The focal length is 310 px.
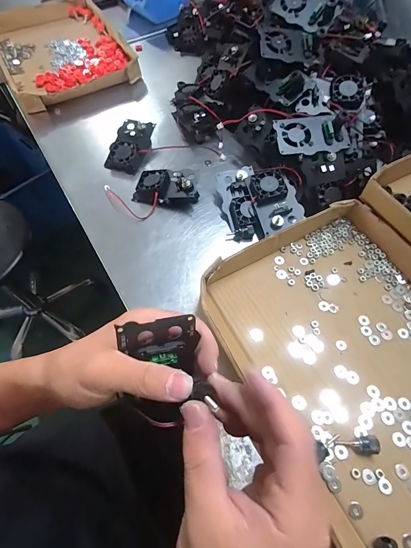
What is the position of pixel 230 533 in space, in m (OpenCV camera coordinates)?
(0.012, 0.129, 0.154)

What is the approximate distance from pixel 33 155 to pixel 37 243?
1.202 ft

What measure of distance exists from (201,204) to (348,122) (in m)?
0.219

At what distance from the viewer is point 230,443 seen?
0.942 ft

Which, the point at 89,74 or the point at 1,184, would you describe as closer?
the point at 89,74

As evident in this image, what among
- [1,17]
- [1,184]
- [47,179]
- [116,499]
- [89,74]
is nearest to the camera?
[116,499]

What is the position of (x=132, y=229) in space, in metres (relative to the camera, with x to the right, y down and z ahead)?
(-0.098, -0.061, 0.415)

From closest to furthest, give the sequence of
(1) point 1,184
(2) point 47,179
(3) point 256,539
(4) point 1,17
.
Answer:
1. (3) point 256,539
2. (4) point 1,17
3. (2) point 47,179
4. (1) point 1,184

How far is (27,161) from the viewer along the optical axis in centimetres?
127.2

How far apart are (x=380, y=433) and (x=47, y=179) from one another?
124.9 centimetres

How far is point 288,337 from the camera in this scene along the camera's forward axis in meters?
0.331

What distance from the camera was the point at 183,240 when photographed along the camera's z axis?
0.401 metres

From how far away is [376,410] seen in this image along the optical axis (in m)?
0.294

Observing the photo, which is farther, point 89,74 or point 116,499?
point 89,74

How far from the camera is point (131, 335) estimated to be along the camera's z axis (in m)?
0.204

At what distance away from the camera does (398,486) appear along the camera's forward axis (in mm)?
266

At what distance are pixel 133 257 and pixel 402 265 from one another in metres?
0.329

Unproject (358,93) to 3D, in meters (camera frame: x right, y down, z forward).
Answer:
(0.196, -0.231, 0.395)

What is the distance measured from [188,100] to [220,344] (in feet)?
1.406

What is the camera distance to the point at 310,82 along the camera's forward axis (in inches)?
16.08

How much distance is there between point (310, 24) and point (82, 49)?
446 mm

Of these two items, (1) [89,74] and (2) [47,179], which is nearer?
(1) [89,74]

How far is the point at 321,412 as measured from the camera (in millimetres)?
294
